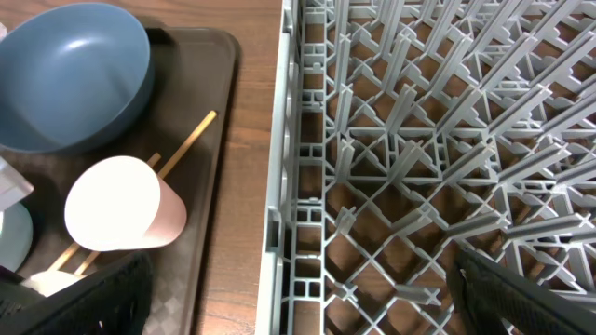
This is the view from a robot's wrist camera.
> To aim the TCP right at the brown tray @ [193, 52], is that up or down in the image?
Go up to aim at the brown tray.
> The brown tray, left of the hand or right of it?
Hmm, left.
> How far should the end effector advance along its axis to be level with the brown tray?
Roughly 34.5 cm.
